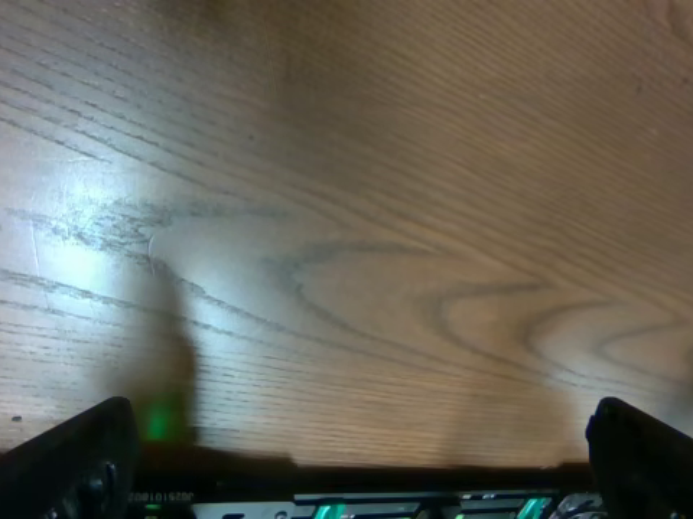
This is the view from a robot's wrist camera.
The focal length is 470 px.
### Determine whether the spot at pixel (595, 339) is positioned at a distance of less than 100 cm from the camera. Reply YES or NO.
YES

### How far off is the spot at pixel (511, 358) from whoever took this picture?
38.5 cm

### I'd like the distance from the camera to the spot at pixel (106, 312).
25.4 cm

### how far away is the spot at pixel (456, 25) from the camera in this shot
24.1 cm

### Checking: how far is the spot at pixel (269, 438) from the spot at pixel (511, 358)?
20.4 cm

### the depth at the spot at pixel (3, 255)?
22.5 cm

